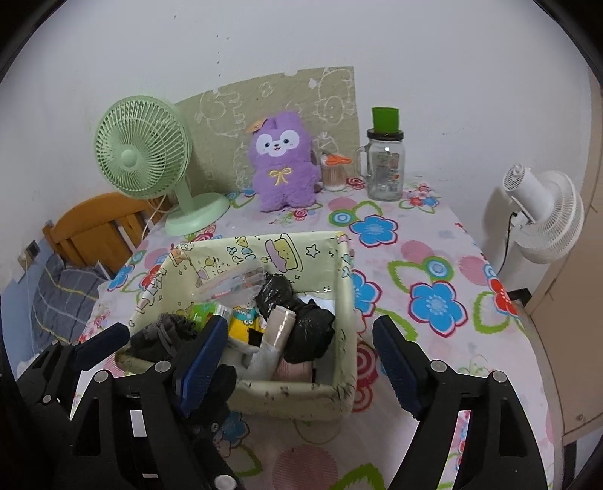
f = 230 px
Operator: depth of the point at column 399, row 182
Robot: Close to 40.2 centimeters.
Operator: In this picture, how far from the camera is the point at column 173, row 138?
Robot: Its depth is about 31.3 centimeters.
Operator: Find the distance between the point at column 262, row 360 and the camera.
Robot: 19.1 centimeters or so.
